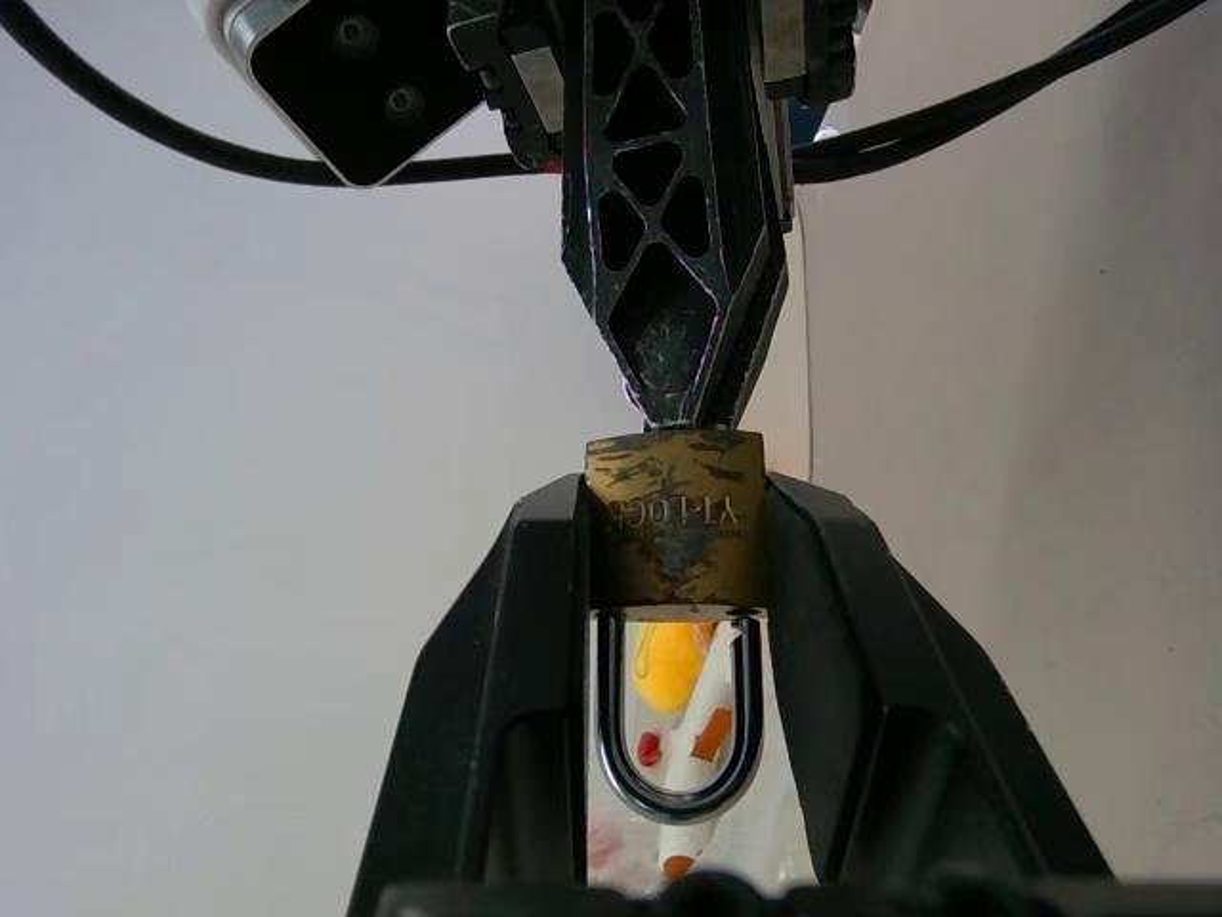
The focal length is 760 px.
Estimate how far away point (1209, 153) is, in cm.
19.9
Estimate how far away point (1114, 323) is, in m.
0.22
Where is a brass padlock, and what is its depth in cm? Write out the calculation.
Location: (673, 520)
Opposite edges: (674, 430), (674, 602)
Size in pixels = 602 - 430 = 172 px
True size ≈ 2.1 cm
Depth = focal length * true size / size in pixels = 760 * 2.1 / 172 = 9.3 cm
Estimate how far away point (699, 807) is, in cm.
9.0
